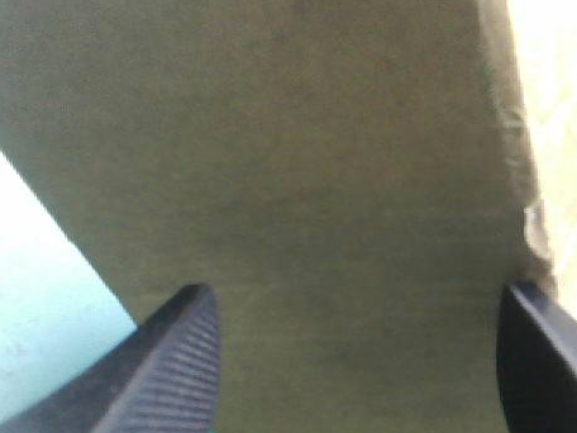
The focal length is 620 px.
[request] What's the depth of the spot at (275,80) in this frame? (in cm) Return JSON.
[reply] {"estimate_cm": 10.8}
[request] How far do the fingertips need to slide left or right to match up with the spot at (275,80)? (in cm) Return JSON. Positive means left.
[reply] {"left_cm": 1.6}
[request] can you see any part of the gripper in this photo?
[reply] yes, its dark fingers show at the bottom of the photo.
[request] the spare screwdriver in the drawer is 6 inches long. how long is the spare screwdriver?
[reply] the spare screwdriver is 6 inches long.
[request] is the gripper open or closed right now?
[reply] it's open, with a wide gap between the fingers.
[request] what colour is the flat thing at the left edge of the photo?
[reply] pale light blue
